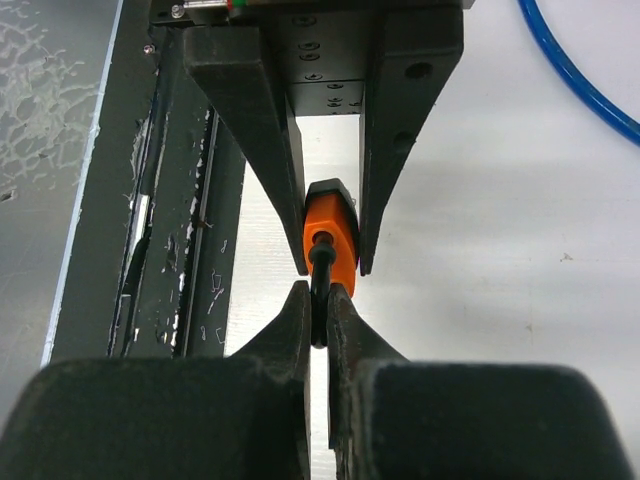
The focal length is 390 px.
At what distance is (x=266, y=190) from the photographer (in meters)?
0.15

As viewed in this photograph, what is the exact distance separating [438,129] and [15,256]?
0.42 m

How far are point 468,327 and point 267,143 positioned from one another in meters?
0.23

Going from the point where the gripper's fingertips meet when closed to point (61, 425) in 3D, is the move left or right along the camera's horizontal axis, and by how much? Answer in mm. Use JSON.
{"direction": "left", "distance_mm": 20}

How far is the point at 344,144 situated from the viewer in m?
0.35

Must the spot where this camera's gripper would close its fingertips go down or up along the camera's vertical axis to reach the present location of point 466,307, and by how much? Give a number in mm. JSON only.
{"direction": "down", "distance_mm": 29}

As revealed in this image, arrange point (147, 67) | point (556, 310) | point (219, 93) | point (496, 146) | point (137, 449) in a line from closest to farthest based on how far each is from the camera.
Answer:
1. point (137, 449)
2. point (219, 93)
3. point (556, 310)
4. point (496, 146)
5. point (147, 67)

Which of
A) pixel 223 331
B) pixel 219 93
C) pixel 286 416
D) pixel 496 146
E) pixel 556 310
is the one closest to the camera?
pixel 286 416

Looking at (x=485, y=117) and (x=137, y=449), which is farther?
(x=485, y=117)

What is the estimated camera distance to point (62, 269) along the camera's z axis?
36.7cm

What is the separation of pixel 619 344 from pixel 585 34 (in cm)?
25.4

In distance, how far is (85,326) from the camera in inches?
13.77

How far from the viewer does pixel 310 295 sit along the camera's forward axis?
0.13 m

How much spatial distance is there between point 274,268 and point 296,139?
19.0 cm

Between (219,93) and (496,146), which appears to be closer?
(219,93)

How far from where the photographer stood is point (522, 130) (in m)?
0.32

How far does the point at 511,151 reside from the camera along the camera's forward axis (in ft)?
1.04

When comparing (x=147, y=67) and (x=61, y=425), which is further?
(x=147, y=67)

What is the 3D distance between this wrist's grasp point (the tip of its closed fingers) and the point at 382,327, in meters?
0.17

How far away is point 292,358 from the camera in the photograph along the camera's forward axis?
0.08m

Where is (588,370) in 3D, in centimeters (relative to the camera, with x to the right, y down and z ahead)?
(18.7, 8.9, 27.4)

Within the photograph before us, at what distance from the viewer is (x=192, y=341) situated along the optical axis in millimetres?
350

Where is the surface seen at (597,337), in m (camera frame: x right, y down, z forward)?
(0.196, 0.067, 0.277)

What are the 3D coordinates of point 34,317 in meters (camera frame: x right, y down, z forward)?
(-0.271, 0.068, 0.362)

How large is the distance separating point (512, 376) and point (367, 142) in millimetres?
116

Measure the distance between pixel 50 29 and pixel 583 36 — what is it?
54.6cm

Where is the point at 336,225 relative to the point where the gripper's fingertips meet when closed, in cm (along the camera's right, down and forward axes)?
(0.6, -2.6, 0.8)
